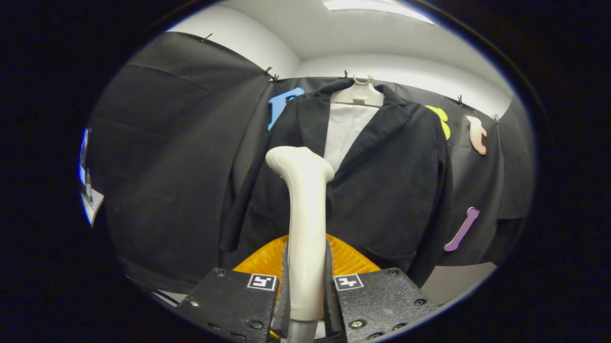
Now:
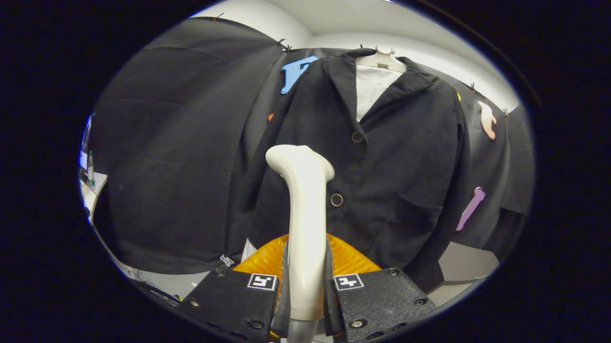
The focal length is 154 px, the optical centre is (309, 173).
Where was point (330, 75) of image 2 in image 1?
[299, 123]
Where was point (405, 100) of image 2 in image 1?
[379, 147]
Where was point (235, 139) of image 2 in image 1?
[224, 175]
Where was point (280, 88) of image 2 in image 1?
[266, 124]
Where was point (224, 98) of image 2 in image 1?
[212, 133]
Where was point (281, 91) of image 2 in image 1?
[267, 128]
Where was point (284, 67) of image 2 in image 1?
[271, 101]
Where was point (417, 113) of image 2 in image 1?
[393, 158]
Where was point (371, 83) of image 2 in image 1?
[344, 127]
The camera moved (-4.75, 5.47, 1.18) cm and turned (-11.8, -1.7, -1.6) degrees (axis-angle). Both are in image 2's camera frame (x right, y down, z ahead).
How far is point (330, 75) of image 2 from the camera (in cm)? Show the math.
Same point in image 1: (299, 123)
Lens distortion: too large to triangulate
Depth ~ 24.6 cm
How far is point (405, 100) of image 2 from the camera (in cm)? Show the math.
Same point in image 1: (379, 147)
Lens distortion: too large to triangulate
Depth ~ 20.9 cm
